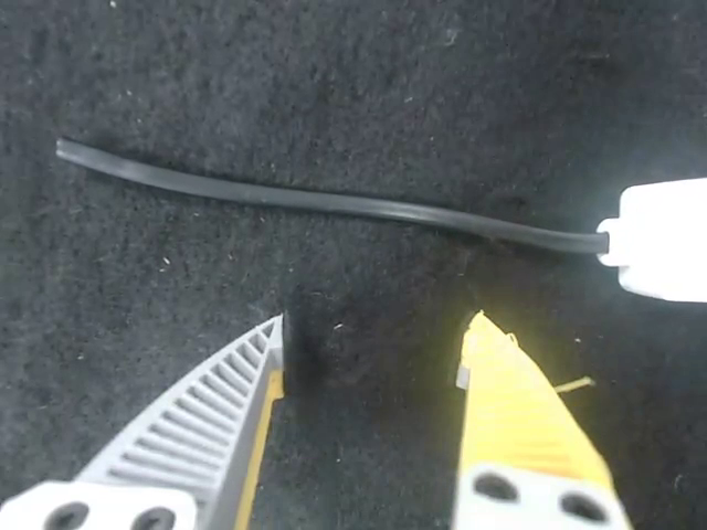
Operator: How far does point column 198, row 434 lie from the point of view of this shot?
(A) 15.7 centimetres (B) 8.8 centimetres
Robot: B
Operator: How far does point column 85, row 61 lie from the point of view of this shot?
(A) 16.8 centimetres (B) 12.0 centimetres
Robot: B
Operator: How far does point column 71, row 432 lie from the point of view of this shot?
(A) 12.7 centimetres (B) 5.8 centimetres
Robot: A
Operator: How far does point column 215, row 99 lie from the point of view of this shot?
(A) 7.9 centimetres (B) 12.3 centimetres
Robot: B
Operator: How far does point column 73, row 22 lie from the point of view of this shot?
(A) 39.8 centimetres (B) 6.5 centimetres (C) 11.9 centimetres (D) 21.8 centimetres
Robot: C
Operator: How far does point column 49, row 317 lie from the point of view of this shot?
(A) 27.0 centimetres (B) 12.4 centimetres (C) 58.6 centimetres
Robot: B
